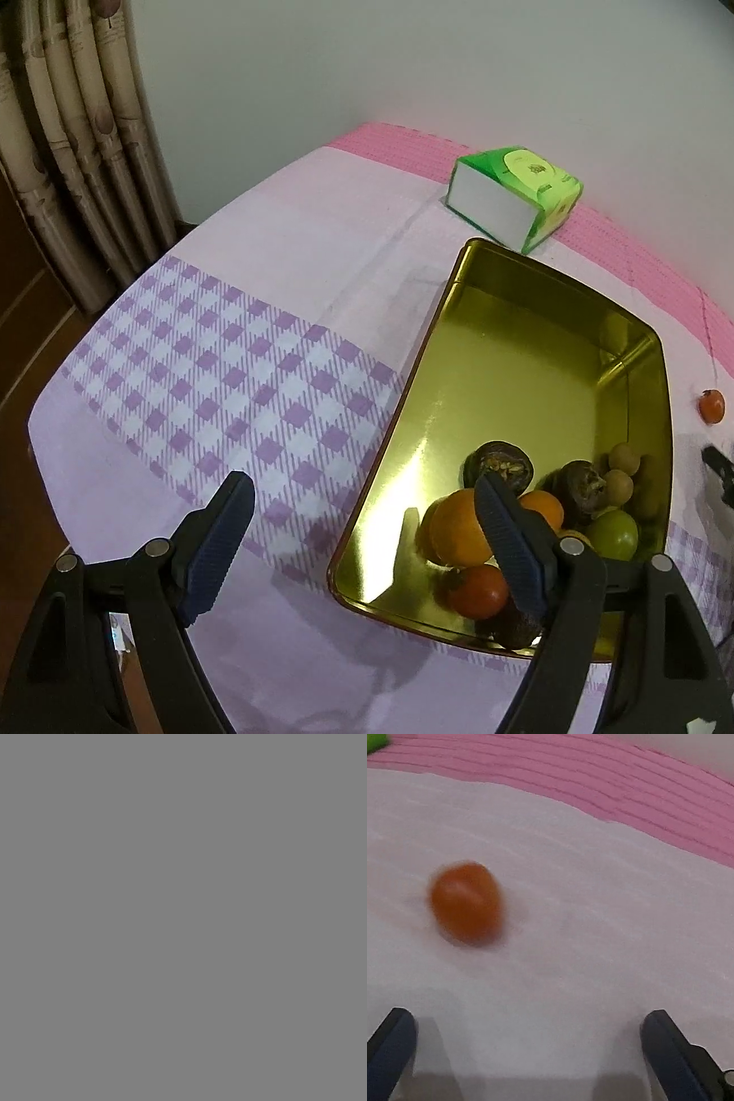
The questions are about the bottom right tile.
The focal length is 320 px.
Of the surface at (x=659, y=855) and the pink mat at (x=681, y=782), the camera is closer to the surface at (x=659, y=855).
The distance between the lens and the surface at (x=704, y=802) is 8.9 inches.
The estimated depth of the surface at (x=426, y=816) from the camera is 7.6 inches.
